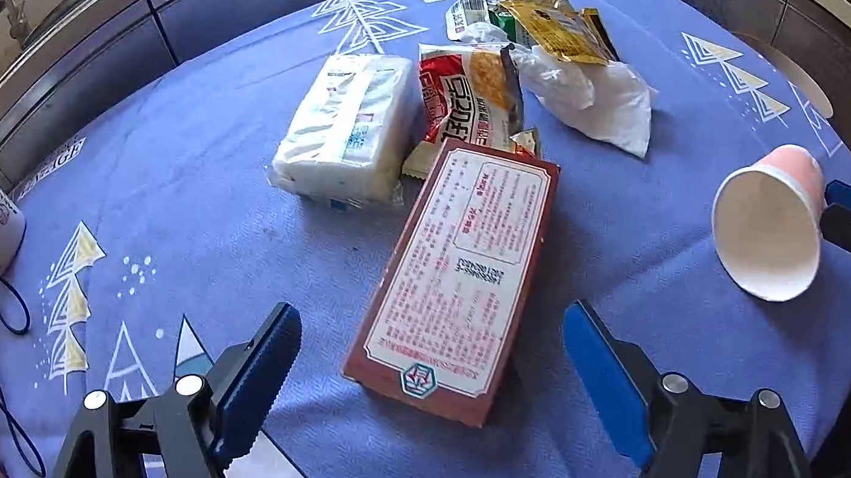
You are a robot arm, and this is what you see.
If the white tissue pack were moved to the other side of the yellow foil wrapper located at (556, 26), which way would it travel in the picture, left or right?
right
Sweeping the yellow foil wrapper located at (556, 26) away from the white tissue pack means moving it which way in the image, left or right?
right
Which side of centre, left or right, is the only one the part of the white plastic bag located at (598, 99) is present in?
right
Suppose a haze effect is added that grows stronger toward the top of the picture; which of the yellow foil wrapper located at (556, 26) or the red snack wrapper located at (471, 99) looks hazier?
the yellow foil wrapper
